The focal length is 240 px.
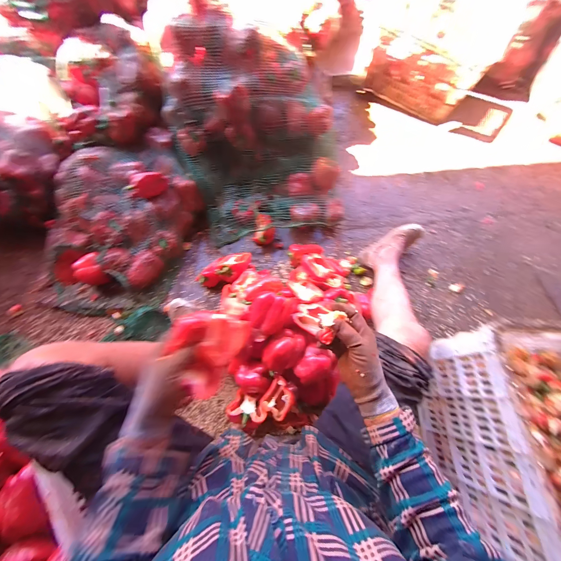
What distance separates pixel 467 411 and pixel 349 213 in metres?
0.753

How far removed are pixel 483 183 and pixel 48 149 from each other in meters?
1.713

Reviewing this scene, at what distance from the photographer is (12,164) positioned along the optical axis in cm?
75.1

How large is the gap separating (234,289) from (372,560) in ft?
1.992

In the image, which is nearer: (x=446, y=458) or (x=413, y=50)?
(x=446, y=458)

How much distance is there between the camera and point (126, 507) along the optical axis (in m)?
0.282

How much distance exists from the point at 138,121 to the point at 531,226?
61.51 inches

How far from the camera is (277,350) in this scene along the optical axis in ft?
1.945

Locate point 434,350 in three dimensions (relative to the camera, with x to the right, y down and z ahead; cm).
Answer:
(39.9, 18.2, 62.9)

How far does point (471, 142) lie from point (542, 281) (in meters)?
0.743

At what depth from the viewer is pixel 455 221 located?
0.992m

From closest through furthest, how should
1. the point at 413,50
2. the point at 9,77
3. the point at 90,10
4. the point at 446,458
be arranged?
the point at 446,458 < the point at 90,10 < the point at 9,77 < the point at 413,50

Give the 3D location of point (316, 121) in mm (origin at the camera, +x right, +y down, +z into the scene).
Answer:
(117, -518, 791)

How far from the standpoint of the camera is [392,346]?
49.5 centimetres

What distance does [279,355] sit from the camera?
1.955 feet

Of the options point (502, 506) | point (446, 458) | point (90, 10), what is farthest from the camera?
point (90, 10)

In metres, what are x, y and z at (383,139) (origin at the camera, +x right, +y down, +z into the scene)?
(0.500, -0.686, 1.178)

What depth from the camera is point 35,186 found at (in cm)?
79.0

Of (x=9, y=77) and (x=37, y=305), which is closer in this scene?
(x=37, y=305)

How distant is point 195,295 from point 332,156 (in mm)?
717

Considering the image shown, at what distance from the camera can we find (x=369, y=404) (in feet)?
1.176

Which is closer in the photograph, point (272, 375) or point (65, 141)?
point (272, 375)

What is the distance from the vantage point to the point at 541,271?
33.44 inches
